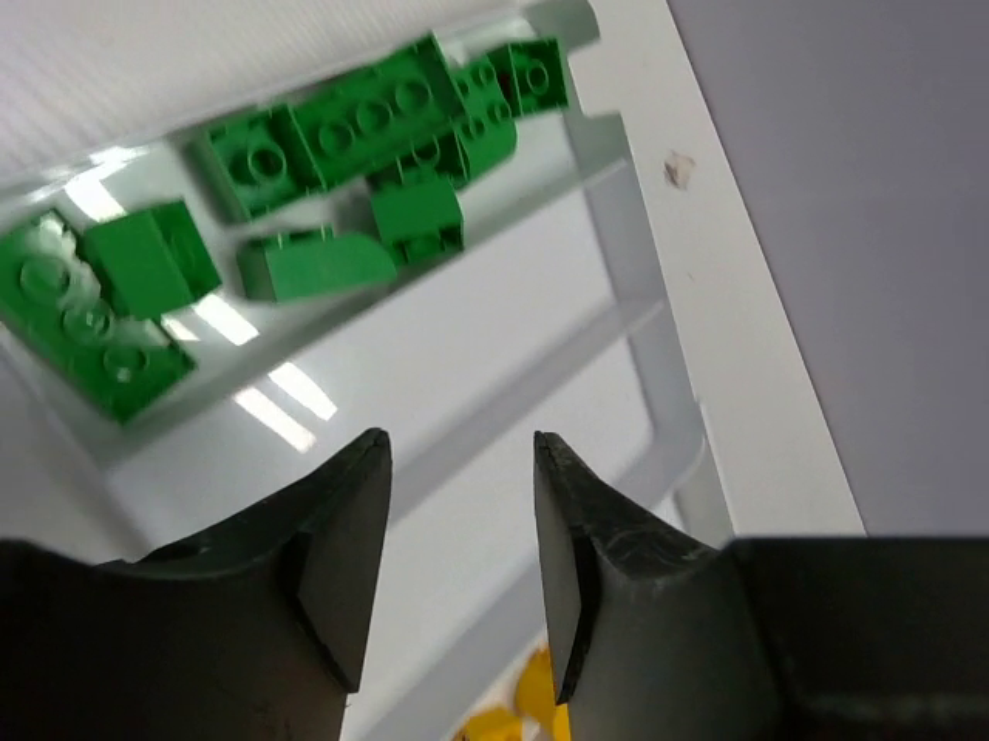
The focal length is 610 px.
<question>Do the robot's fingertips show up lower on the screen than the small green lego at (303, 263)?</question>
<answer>yes</answer>
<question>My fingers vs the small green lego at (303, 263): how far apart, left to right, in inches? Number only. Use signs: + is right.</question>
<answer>-2.2</answer>
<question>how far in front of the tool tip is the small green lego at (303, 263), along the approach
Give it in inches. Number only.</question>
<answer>3.1</answer>
